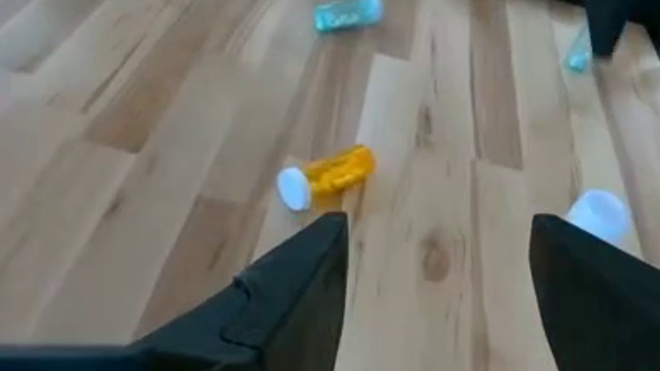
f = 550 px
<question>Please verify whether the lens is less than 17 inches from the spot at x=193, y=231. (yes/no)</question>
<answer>yes</answer>
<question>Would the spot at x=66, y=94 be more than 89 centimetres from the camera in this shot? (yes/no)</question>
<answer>no</answer>
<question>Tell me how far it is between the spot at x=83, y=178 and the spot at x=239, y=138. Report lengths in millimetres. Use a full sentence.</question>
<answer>The Euclidean distance from the spot at x=83, y=178 to the spot at x=239, y=138 measures 98 millimetres.</answer>
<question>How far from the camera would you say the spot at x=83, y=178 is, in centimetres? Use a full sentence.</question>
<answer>The distance between the lens and the spot at x=83, y=178 is 34.6 centimetres.</answer>
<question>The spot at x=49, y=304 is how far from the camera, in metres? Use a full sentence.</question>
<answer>Along the camera's viewing axis, the spot at x=49, y=304 is 0.295 metres out.</answer>
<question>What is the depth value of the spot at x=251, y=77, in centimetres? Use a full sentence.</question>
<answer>The spot at x=251, y=77 is at a depth of 43.1 centimetres.</answer>
